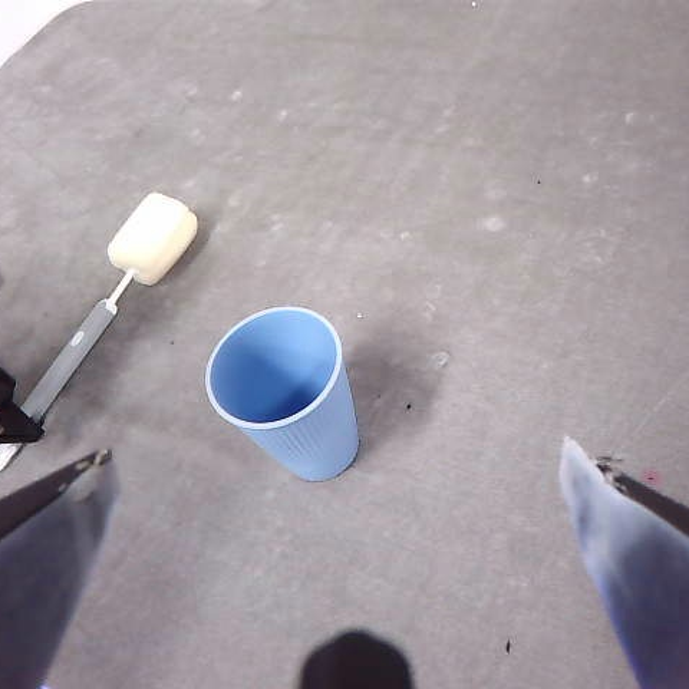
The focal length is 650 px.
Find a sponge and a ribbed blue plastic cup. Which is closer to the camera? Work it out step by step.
Sponge: at (157, 233), depth ≈ 56.2 cm
Ribbed blue plastic cup: at (279, 386), depth ≈ 43.5 cm
Comparison: 43.5 < 56.2
Closer to the camera: ribbed blue plastic cup
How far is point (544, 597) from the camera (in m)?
0.37
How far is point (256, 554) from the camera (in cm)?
42.1
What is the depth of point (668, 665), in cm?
10.0
